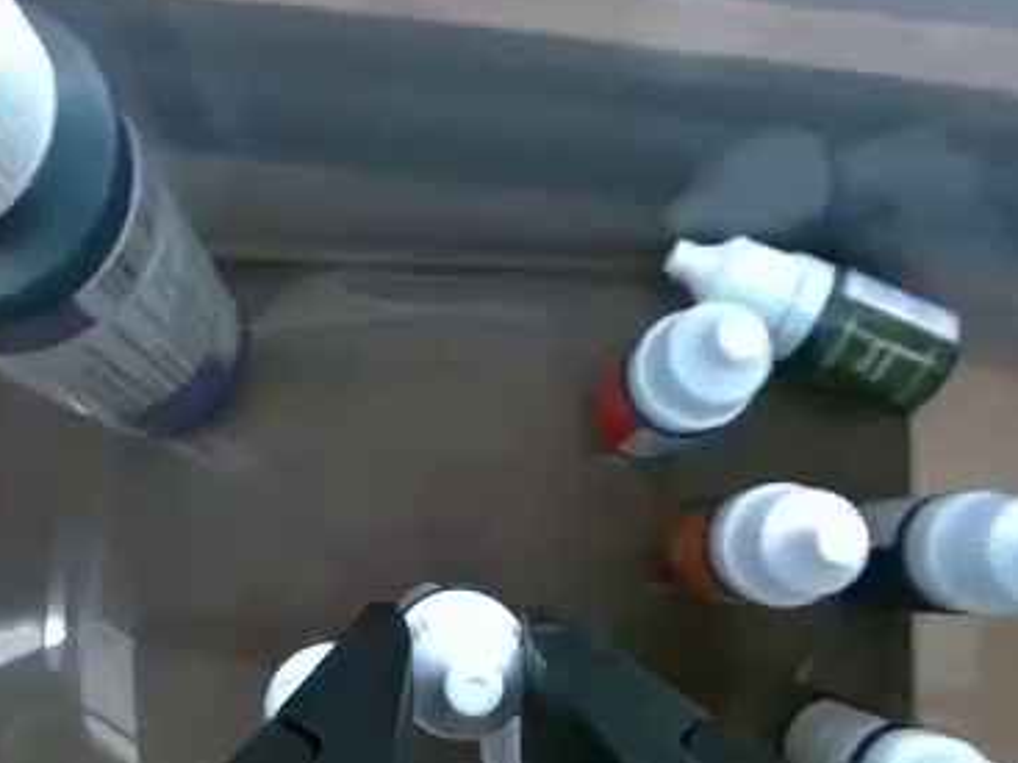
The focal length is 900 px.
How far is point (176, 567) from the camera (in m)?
0.166
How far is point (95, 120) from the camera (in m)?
0.093
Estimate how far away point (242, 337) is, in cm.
16.9
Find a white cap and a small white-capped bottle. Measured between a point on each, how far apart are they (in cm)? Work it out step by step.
White cap: pixel (791, 534), depth ≈ 13.0 cm
Small white-capped bottle: pixel (983, 550), depth ≈ 12.6 cm
Difference across the image ≈ 2.5 cm
Depth difference = 13.0 - 12.6 = 0.4 cm
Distance = sqrt(difference across the image^2 + depth difference^2) = sqrt(2.5^2 + 0.4^2) = 2.5 cm
